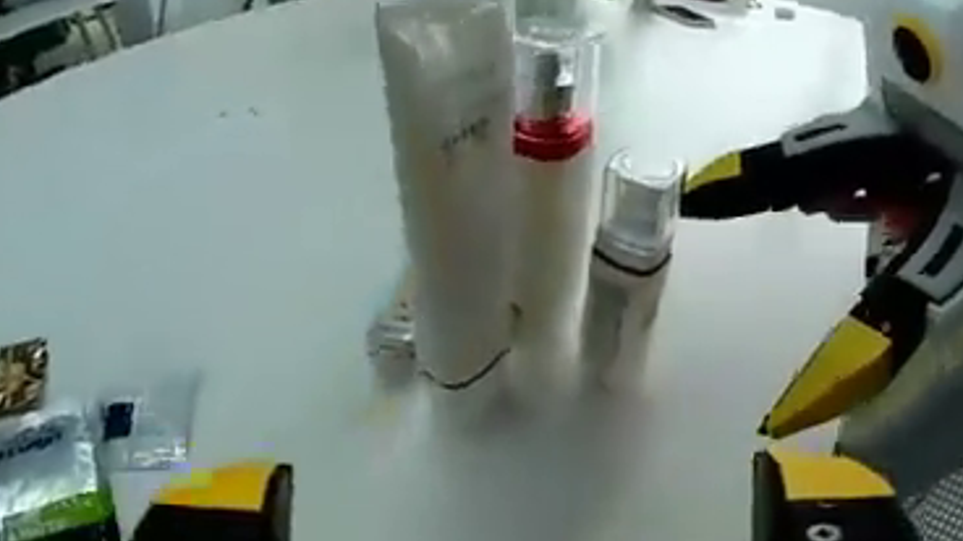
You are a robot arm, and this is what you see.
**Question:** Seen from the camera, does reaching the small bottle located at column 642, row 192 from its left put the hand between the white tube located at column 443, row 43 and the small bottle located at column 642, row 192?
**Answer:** yes

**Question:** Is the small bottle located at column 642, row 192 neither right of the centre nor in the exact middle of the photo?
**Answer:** no

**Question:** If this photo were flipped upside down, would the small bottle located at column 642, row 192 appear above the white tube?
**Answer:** yes

